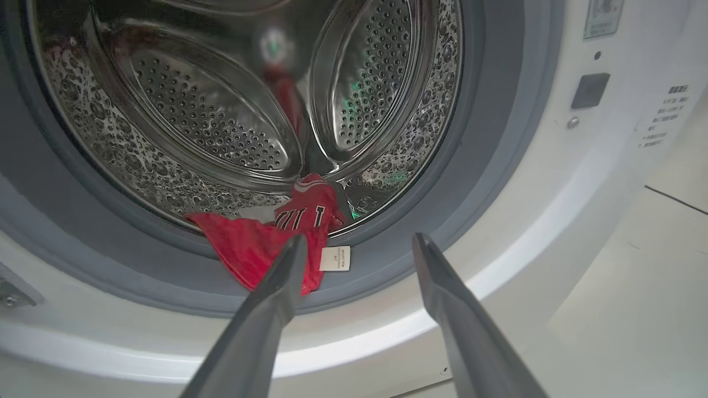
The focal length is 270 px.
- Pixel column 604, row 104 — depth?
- About 173 mm.
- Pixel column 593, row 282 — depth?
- About 558 mm.
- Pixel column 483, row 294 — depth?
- About 258 mm.
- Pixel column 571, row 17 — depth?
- About 136 mm.
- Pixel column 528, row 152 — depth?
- About 187 mm.
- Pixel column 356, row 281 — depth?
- About 229 mm.
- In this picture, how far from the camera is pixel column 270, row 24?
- About 357 mm.
